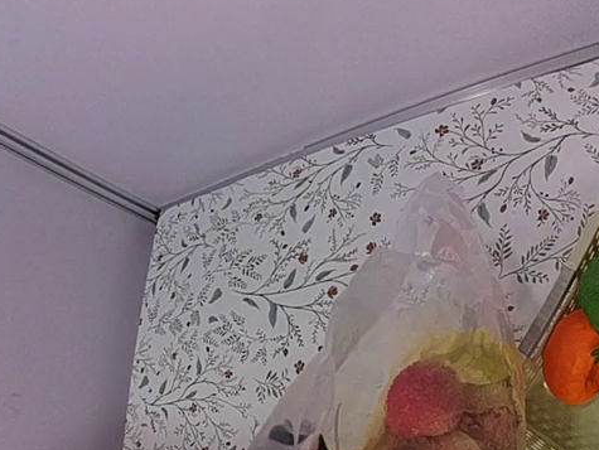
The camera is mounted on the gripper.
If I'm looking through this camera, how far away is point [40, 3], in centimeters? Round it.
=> 43 cm
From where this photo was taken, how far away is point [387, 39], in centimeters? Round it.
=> 49 cm
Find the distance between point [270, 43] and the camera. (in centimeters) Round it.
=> 51 cm
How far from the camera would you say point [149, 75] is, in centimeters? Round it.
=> 56 cm
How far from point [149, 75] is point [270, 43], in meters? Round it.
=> 0.18 m
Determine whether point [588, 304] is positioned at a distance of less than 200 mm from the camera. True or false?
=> false
